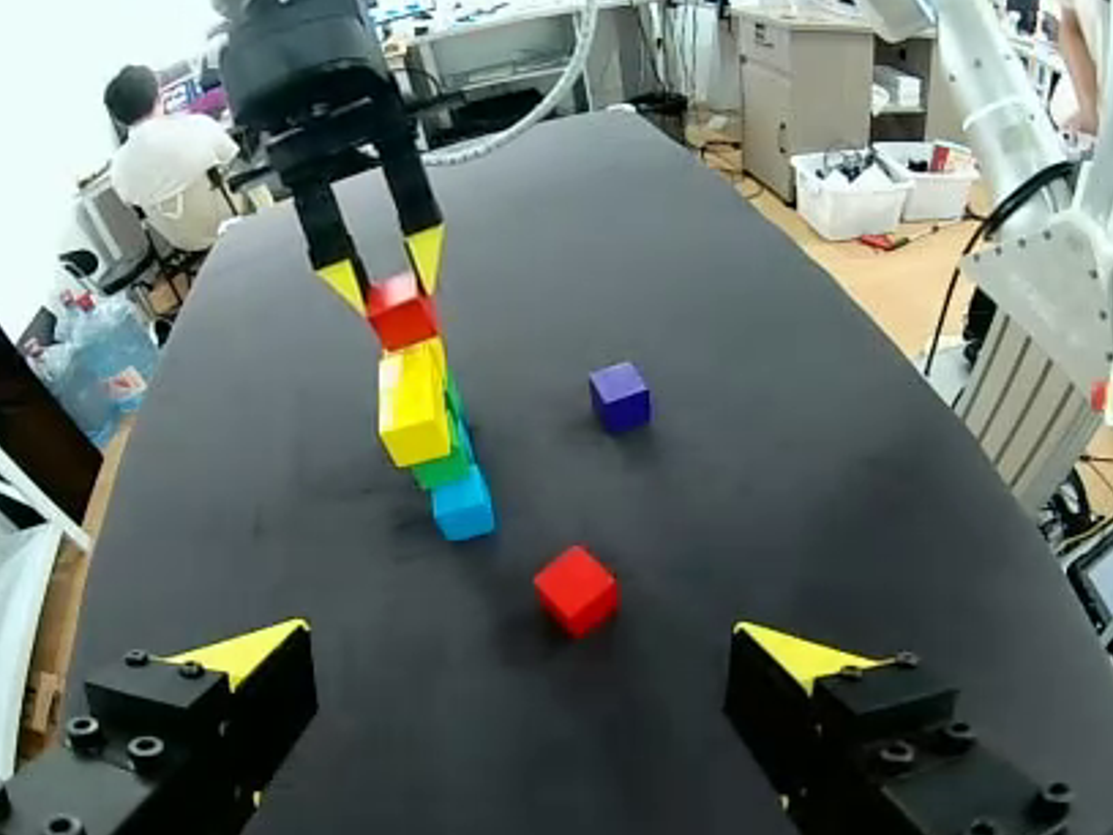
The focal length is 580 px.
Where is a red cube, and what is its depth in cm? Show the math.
Location: (579, 593)
Edge pixels: (553, 615), (601, 567)
Span in the image = √((601 − 553)² + (615 − 567)²) = 68 px
Physical span ≈ 3.4 cm
Depth = focal length × physical span / span in the image = 580 × 3.4 / 68 = 29.0 cm
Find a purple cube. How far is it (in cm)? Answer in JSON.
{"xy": [620, 394], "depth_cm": 35.6}
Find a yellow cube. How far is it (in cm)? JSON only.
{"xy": [416, 435], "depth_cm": 29.3}
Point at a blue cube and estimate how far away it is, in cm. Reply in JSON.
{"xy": [465, 511], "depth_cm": 32.2}
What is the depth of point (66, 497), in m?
1.466
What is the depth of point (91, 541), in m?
1.452
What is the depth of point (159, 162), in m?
1.624
